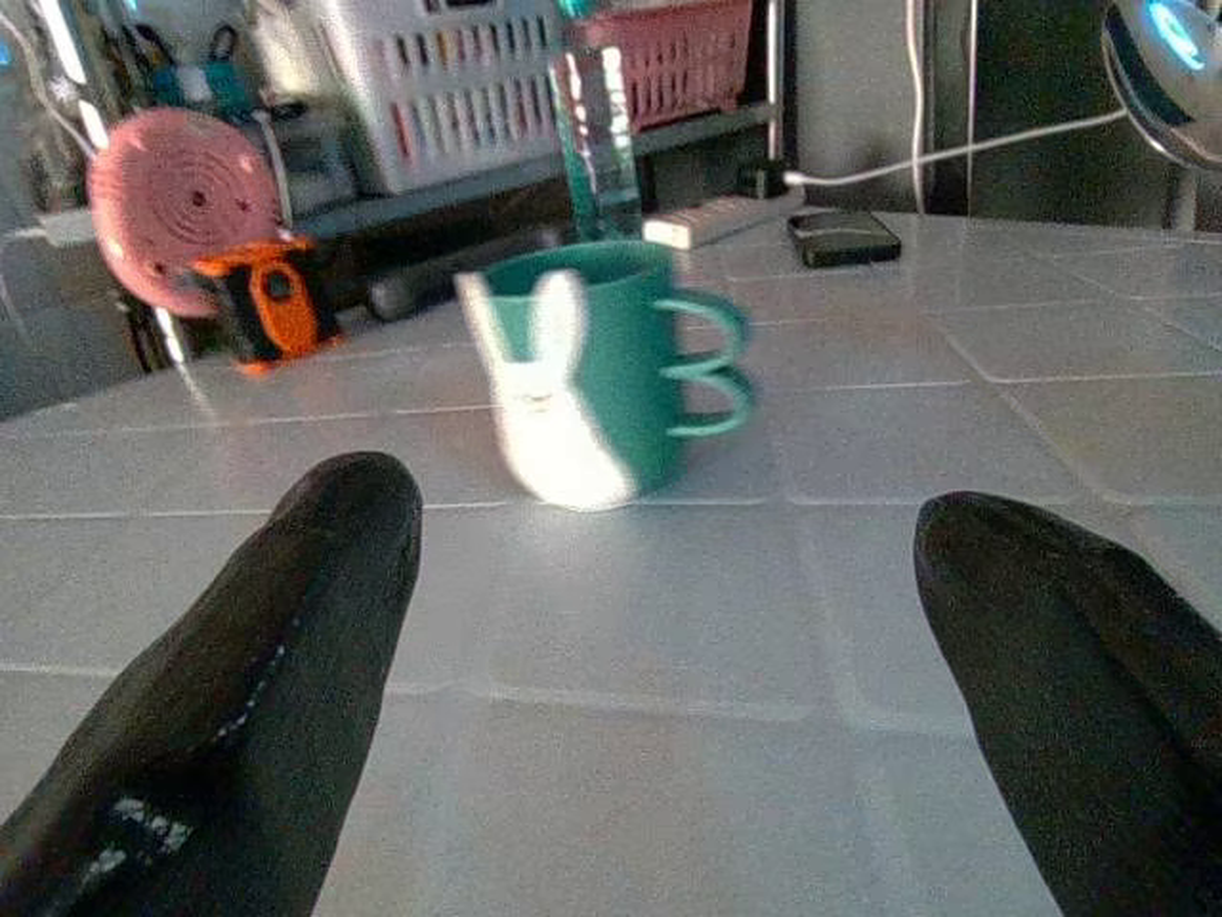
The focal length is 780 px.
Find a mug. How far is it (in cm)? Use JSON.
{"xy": [569, 323], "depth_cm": 25.2}
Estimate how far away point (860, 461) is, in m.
0.30
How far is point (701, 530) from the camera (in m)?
0.28
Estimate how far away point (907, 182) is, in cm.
83.2
